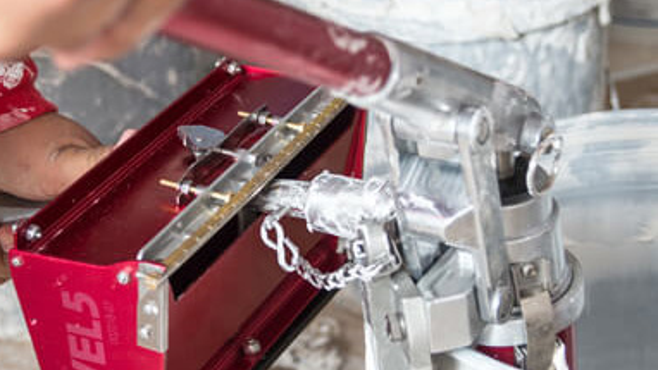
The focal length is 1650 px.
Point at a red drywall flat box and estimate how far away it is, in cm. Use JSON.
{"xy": [183, 289], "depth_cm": 97.0}
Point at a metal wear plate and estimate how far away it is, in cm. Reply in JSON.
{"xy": [240, 183], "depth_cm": 93.4}
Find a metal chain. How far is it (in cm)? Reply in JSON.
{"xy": [314, 272], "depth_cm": 93.0}
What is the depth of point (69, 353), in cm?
95.3
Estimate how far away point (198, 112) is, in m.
1.035
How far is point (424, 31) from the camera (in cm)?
128.8
